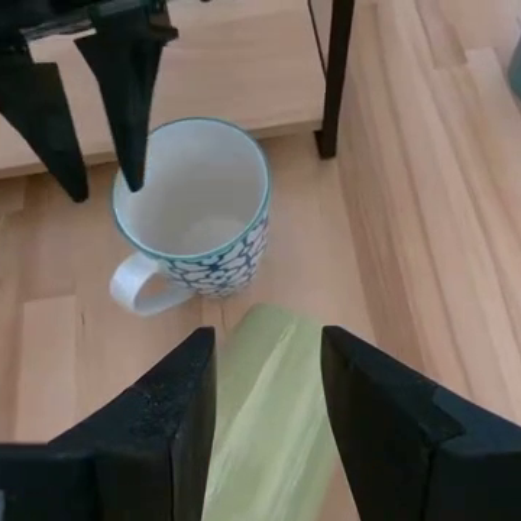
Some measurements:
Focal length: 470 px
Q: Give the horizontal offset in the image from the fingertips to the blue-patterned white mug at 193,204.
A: 3.2 centimetres left.
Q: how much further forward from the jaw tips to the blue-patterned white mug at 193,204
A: 18.0 centimetres.
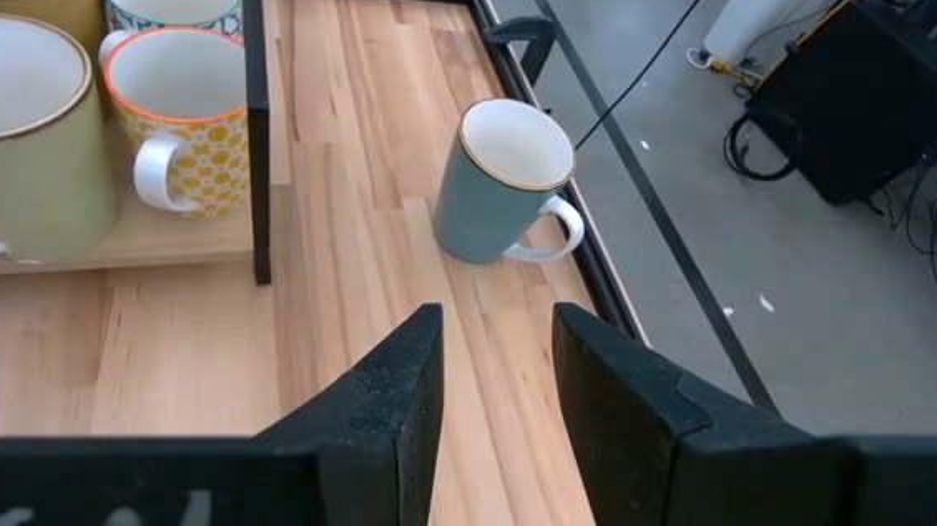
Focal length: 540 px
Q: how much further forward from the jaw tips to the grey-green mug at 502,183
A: 27.6 centimetres.
